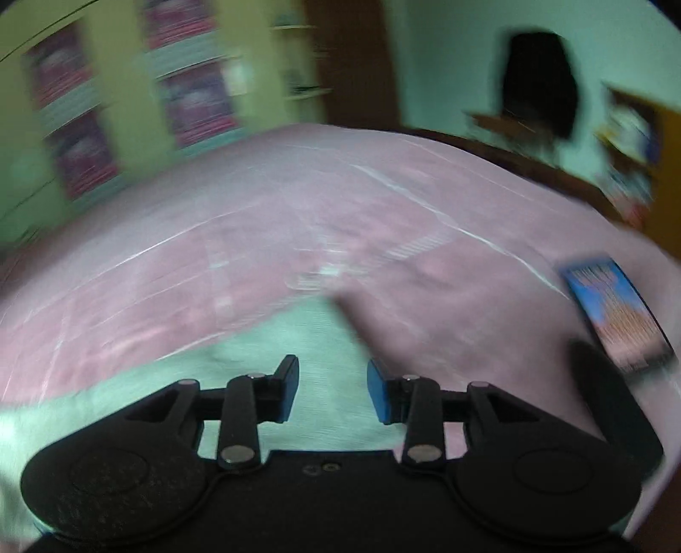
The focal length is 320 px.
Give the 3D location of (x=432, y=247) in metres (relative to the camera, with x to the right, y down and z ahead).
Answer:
(0.106, -0.047, 0.334)

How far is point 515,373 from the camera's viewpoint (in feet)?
0.642

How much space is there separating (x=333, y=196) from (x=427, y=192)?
146 mm

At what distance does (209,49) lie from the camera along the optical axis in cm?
126.1

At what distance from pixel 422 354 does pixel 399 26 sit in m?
2.876

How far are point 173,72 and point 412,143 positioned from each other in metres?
1.491

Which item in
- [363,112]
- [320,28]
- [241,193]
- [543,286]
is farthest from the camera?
[363,112]

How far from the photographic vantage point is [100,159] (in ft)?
4.292

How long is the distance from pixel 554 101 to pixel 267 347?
1875 mm

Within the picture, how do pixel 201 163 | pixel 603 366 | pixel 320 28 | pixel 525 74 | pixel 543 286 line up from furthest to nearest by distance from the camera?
pixel 320 28
pixel 525 74
pixel 201 163
pixel 543 286
pixel 603 366

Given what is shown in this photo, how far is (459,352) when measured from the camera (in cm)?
22.3

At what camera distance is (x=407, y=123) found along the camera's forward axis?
99.42 inches

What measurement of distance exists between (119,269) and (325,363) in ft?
1.445

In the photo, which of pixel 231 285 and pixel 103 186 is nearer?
pixel 231 285

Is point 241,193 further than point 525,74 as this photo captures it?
No

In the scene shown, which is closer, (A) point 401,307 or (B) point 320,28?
(A) point 401,307

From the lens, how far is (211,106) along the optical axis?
1.474m

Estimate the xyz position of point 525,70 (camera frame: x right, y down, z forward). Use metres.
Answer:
(1.069, -1.239, 1.214)

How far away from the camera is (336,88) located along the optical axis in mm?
2080

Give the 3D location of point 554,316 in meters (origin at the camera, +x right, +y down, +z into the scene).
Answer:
(0.187, 0.022, 0.224)

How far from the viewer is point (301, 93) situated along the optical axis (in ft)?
5.805

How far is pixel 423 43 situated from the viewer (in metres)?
1.911

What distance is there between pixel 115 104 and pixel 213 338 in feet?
5.780
